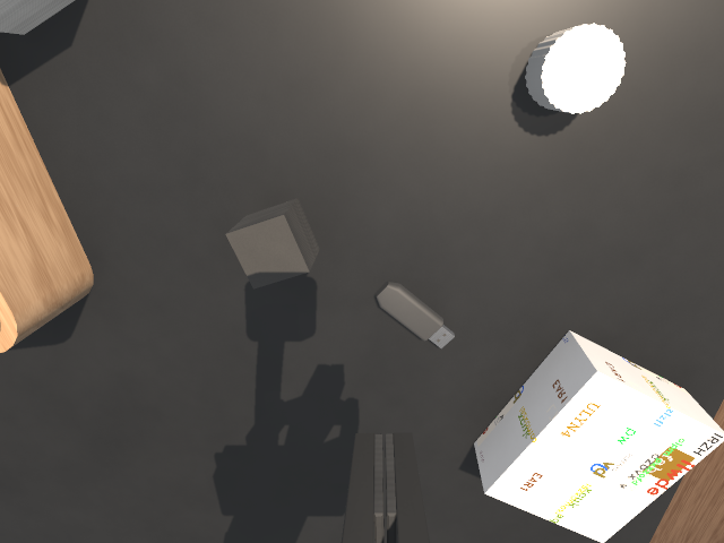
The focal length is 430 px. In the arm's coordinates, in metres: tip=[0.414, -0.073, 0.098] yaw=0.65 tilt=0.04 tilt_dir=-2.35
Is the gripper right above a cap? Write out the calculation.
Cap: pixel (576, 68)
Going straight down, the gripper lands at: (391, 257)
Error right in the picture: about 0.080 m
Error up in the picture: about 0.097 m
Picture right, in the arm's axes = (cos(yaw), sin(yaw)) = (cos(0.65), sin(0.65)) = (0.796, 0.605)
Picture up, in the arm's axes = (-sin(yaw), cos(yaw)) = (-0.605, 0.796)
Move = error right * picture right + error up * picture up = 0.080 * (0.796, 0.605) + 0.097 * (-0.605, 0.796) = (0.005, 0.126) m
New position = tip + move = (0.414, -0.073) + (0.005, 0.126) = (0.419, 0.053) m
Length of the move = sqrt(0.005^2 + 0.126^2) = 0.126 m
Lined up (within 0.02 m)? 0.126 >= 0.02, so no
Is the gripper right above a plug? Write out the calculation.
Plug: pixel (413, 313)
Going straight down, the gripper lands at: (391, 257)
Error right in the picture: about 0.013 m
Error up in the picture: about -0.032 m
Picture right, in the arm's axes = (cos(yaw), sin(yaw)) = (cos(0.65), sin(0.65)) = (0.796, 0.605)
Picture up, in the arm's axes = (-sin(yaw), cos(yaw)) = (-0.605, 0.796)
Move = error right * picture right + error up * picture up = 0.013 * (0.796, 0.605) + (-0.032) * (-0.605, 0.796) = (0.030, -0.018) m
New position = tip + move = (0.414, -0.073) + (0.030, -0.018) = (0.444, -0.091) m
Length of the move = sqrt(0.030^2 + (-0.018)^2) = 0.035 m
Lined up (within 0.02 m)? 0.035 >= 0.02, so no
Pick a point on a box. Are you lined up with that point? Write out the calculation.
Box: pixel (592, 440)
Going straight down, the gripper lands at: (391, 257)
Error right in the picture: about 0.116 m
Error up in the picture: about -0.096 m
Picture right, in the arm's axes = (cos(yaw), sin(yaw)) = (cos(0.65), sin(0.65)) = (0.796, 0.605)
Picture up, in the arm's axes = (-sin(yaw), cos(yaw)) = (-0.605, 0.796)
Move = error right * picture right + error up * picture up = 0.116 * (0.796, 0.605) + (-0.096) * (-0.605, 0.796) = (0.150, -0.006) m
New position = tip + move = (0.414, -0.073) + (0.150, -0.006) = (0.564, -0.079) m
Length of the move = sqrt(0.150^2 + (-0.006)^2) = 0.150 m
Lined up (within 0.02 m)? 0.150 >= 0.02, so no
